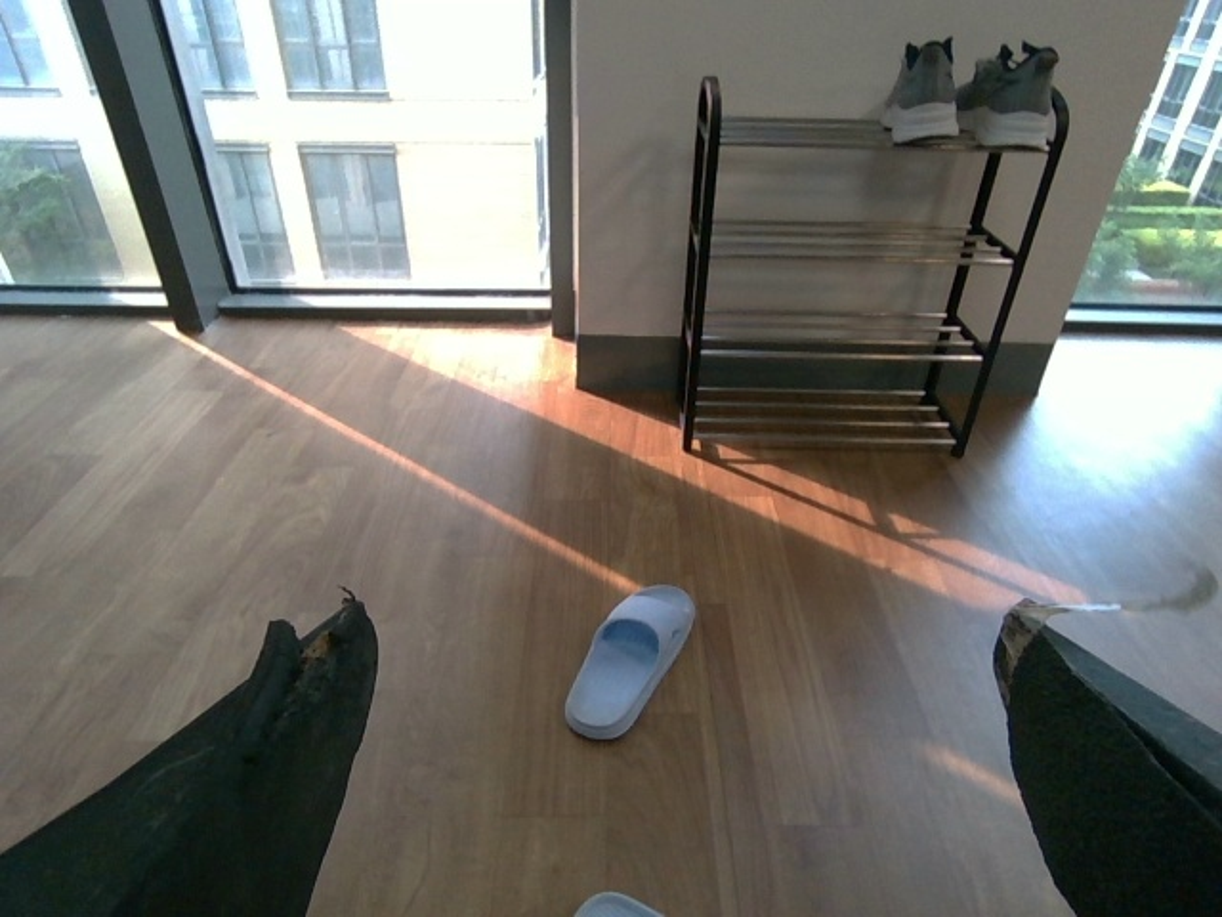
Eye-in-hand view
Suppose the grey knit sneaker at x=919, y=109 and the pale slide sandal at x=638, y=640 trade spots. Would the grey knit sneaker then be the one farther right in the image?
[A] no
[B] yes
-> [A] no
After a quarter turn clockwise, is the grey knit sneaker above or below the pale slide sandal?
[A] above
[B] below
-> [B] below
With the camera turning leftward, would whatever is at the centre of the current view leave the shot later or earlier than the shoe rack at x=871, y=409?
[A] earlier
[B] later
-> [B] later
